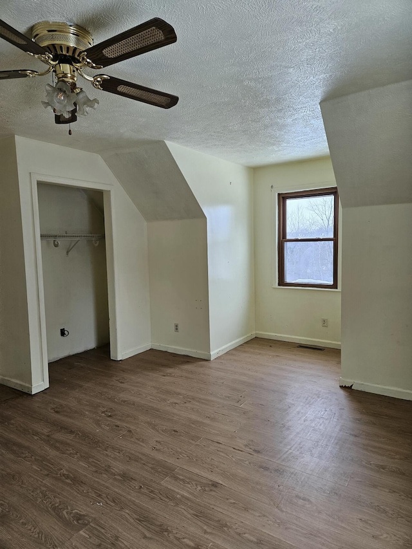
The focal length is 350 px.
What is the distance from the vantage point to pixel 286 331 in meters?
4.97

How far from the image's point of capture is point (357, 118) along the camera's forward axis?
261cm

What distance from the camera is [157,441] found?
2557 mm

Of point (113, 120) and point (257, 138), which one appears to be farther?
point (257, 138)

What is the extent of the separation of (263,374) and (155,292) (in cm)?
176

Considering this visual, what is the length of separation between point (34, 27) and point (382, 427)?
3273 mm

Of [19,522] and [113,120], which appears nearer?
[19,522]

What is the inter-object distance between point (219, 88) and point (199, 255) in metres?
2.18

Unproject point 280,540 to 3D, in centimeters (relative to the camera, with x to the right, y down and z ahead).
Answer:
(36, 127, 169)

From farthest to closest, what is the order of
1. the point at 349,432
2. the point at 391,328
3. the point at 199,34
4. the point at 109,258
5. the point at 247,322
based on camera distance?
the point at 247,322 → the point at 109,258 → the point at 391,328 → the point at 349,432 → the point at 199,34

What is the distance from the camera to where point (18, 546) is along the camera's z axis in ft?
5.60

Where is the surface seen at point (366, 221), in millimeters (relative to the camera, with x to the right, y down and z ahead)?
(1459, -479, 3217)

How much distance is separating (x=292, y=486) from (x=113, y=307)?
9.33 ft

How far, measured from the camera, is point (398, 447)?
2398 mm

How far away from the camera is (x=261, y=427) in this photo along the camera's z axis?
272 centimetres

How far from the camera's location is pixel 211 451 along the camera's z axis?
7.96ft

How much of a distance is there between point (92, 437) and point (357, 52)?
9.85ft

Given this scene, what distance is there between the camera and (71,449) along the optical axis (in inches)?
97.7

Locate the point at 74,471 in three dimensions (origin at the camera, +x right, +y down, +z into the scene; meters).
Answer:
(-0.83, 1.25, 2.25)

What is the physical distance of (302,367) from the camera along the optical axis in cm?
396

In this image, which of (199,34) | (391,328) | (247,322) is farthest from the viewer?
(247,322)

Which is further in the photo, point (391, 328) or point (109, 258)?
point (109, 258)

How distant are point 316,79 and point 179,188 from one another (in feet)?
6.64
